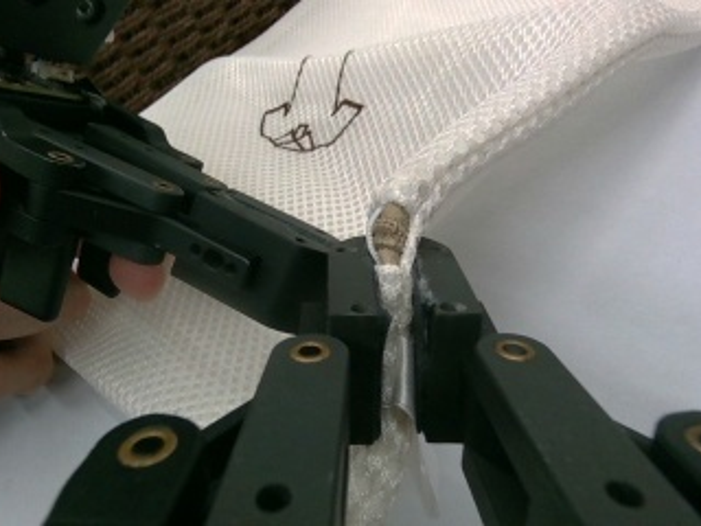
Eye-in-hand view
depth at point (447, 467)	11 cm
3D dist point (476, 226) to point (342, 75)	10 cm
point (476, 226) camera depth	18 cm
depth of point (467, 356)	7 cm
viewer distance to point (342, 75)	23 cm
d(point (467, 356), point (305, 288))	4 cm
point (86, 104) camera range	14 cm
